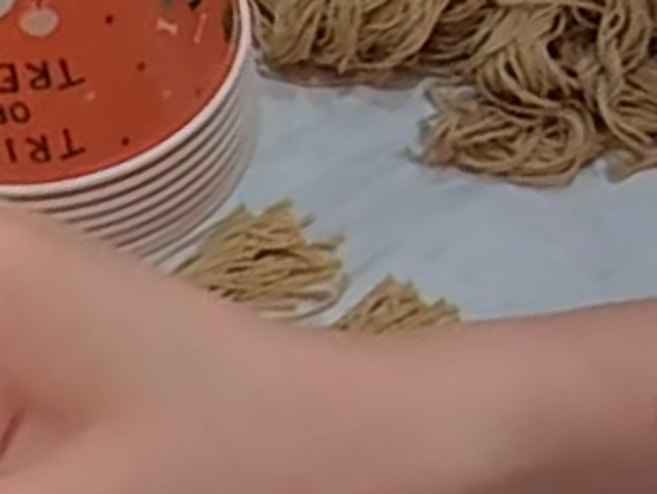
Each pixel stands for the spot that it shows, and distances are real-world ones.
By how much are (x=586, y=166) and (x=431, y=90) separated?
3.06 inches

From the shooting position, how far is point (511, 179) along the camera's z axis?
541 mm

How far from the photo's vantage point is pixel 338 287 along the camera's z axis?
0.511 m

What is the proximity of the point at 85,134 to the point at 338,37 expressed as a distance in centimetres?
13.8

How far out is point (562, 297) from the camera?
0.515m

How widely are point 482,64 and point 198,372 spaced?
0.348 meters

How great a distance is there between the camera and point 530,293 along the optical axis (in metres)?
0.511

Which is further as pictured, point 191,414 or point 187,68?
point 187,68

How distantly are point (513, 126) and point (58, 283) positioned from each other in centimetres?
35.7

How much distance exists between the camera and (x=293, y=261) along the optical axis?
513 mm

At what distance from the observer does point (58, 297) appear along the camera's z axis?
207 mm

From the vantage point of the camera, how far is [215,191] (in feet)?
1.730

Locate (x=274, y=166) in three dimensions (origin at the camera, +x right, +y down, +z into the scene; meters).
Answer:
(-0.023, -0.035, 0.549)

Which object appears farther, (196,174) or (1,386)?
(196,174)

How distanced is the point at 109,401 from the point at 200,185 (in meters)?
0.314

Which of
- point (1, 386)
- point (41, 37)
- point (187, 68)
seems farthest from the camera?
point (187, 68)

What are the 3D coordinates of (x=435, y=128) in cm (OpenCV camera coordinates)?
(4.5, -5.0, 54.5)

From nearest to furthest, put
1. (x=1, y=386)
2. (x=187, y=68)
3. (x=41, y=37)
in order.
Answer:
1. (x=1, y=386)
2. (x=41, y=37)
3. (x=187, y=68)

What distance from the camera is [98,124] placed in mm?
462

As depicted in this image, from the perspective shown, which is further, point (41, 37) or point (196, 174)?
point (196, 174)

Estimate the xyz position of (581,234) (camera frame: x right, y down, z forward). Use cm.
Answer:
(10.1, -0.5, 52.3)

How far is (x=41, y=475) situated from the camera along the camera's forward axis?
204 mm

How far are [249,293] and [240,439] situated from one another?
11.37 inches
